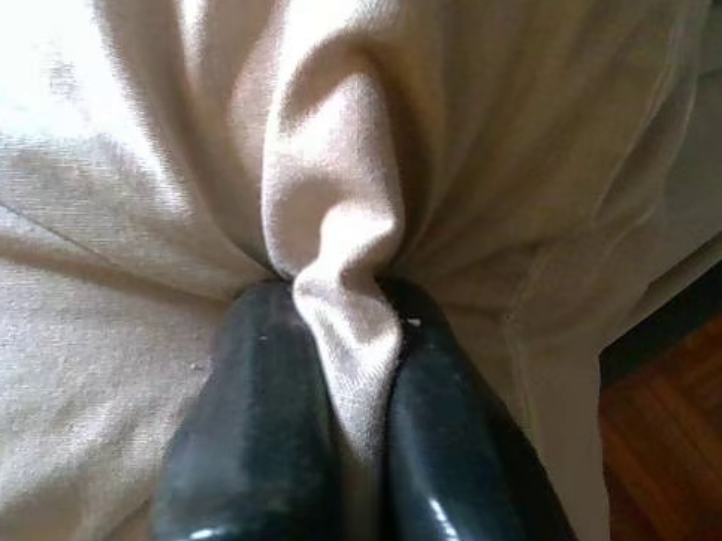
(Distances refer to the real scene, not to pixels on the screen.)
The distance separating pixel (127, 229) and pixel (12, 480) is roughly 4 centimetres.
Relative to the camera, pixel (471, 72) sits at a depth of 8 centimetres.
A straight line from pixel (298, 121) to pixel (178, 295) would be 4 centimetres long.
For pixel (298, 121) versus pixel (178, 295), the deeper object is pixel (178, 295).
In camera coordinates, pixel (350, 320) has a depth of 7 centimetres.
